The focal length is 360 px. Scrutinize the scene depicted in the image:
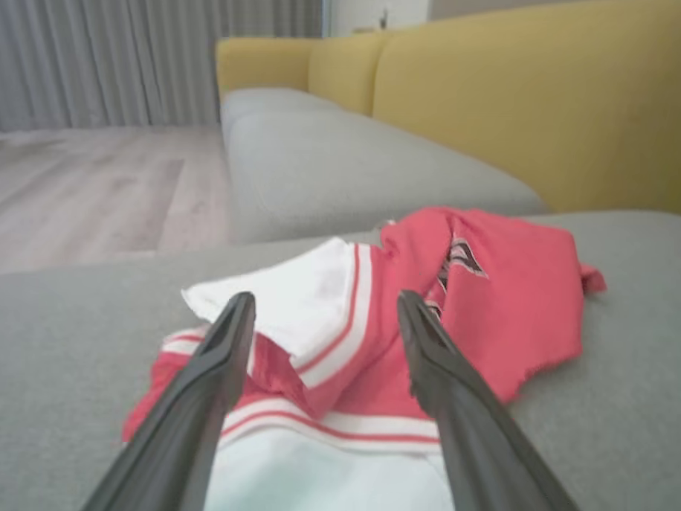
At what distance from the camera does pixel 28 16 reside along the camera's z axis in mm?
2589

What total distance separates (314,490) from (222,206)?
146.5 centimetres

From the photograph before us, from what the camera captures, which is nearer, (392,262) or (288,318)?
(288,318)

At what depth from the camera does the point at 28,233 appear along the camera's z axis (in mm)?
1192

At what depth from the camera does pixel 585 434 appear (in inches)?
7.14

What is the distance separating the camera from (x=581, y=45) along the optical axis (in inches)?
26.65

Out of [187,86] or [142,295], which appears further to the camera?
[187,86]

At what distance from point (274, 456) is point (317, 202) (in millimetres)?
466

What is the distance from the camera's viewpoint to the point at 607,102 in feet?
2.08

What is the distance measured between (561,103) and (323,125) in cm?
60.1

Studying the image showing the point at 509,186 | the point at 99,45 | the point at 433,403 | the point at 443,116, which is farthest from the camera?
the point at 99,45

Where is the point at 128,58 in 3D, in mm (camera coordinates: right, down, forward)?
(-1724, -1611, 2905)

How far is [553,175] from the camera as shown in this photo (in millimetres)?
735

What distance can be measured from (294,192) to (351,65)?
1.38 m

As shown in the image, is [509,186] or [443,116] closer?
[509,186]

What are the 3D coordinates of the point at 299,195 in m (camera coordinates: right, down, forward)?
(-0.067, -0.099, 0.600)

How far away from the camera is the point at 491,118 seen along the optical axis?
0.90 meters

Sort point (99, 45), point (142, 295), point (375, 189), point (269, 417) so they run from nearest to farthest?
point (269, 417)
point (142, 295)
point (375, 189)
point (99, 45)

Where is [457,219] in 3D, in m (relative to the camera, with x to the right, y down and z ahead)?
(0.118, -0.036, 0.377)

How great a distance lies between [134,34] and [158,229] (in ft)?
8.26

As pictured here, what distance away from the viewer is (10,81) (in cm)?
270.4

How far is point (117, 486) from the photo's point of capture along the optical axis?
0.166ft

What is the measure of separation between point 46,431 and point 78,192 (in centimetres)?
179.2
